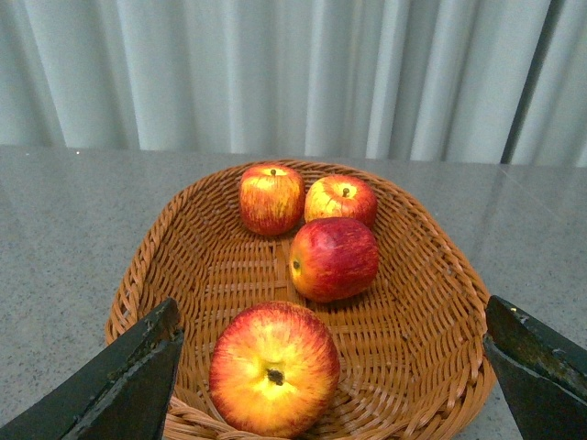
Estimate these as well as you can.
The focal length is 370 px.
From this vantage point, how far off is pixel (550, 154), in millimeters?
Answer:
658 mm
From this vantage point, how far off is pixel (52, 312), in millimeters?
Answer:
305 mm
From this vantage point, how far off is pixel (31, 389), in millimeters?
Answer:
241 mm
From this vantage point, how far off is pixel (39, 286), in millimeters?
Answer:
333 mm
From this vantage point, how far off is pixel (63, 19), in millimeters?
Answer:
568 mm
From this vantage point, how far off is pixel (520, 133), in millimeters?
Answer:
634 mm
